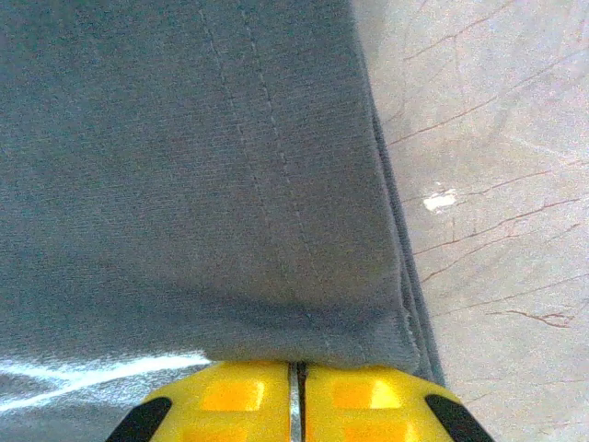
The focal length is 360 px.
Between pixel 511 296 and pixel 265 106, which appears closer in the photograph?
pixel 265 106

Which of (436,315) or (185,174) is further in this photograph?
(436,315)

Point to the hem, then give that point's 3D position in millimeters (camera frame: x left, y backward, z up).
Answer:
[313, 335], at (-5, -81, -26)

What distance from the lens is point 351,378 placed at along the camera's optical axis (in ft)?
0.228

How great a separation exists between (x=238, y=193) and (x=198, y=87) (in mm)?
20

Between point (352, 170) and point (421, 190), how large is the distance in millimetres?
17

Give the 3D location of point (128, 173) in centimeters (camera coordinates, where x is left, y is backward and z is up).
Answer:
(3.1, -6.9, 0.9)

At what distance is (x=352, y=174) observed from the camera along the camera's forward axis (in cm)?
6.9

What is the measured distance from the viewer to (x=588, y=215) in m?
0.078

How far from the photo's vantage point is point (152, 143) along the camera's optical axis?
67 mm

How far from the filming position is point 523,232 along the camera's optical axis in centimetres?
8.0

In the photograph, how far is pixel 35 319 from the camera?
8.4cm

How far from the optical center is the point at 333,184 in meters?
0.070

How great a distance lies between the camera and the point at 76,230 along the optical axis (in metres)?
0.075

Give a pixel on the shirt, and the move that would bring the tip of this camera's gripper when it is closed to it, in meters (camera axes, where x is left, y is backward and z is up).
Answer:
[185,166], offset (0.021, 0.024, 0.046)

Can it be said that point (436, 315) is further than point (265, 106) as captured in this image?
Yes

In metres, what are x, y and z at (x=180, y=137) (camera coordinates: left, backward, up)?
(0.020, -0.066, 0.015)
